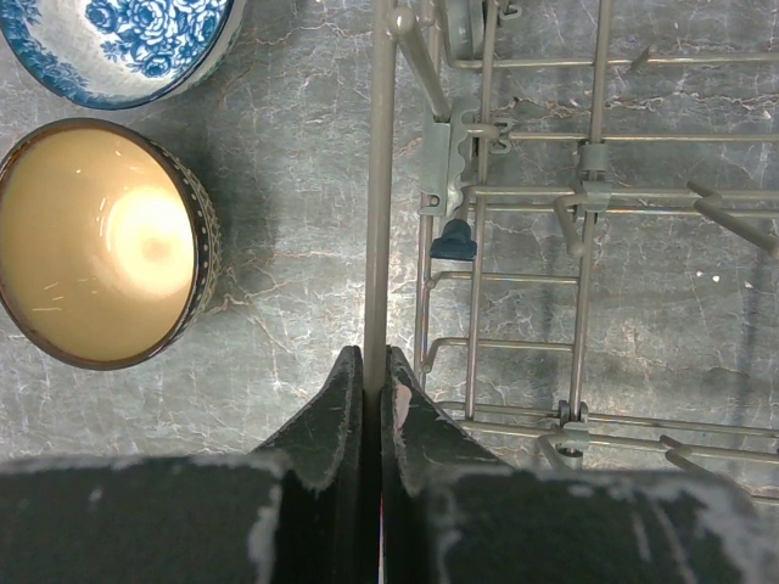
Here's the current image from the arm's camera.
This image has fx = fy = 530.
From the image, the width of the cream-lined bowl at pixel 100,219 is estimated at 11 cm.
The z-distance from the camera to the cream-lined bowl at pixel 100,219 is 27 cm.
